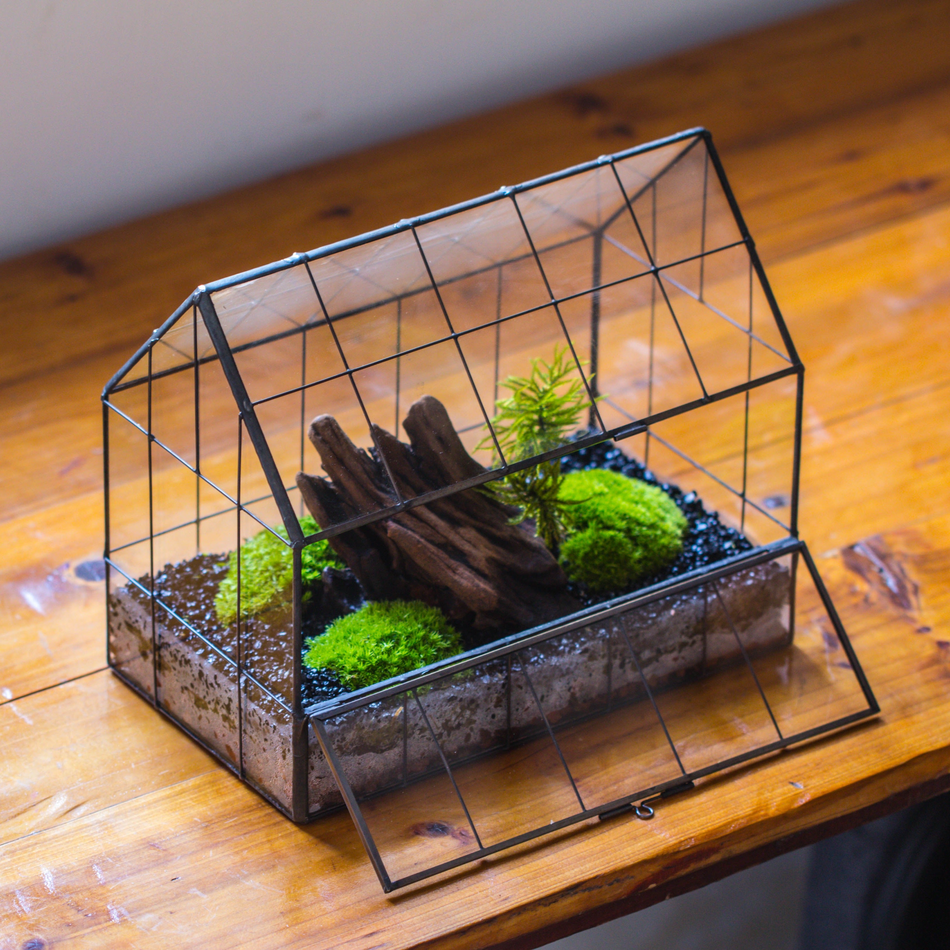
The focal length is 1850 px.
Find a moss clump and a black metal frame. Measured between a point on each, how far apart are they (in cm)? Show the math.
Moss clump: pixel (383, 642), depth ≈ 68.2 cm
Black metal frame: pixel (501, 471), depth ≈ 65.5 cm
Gap in the image plane ≈ 7.6 cm
Depth gap = 68.2 - 65.5 = 2.7 cm
Distance = √(gap in the image plane² + depth gap²) = √(7.6² + 2.7²) = 8.1 cm
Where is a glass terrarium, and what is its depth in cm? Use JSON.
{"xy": [479, 517], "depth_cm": 70.5}
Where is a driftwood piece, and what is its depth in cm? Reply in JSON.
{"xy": [435, 531], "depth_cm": 69.4}
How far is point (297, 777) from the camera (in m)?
0.668
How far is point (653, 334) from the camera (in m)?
0.811
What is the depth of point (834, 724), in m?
0.705
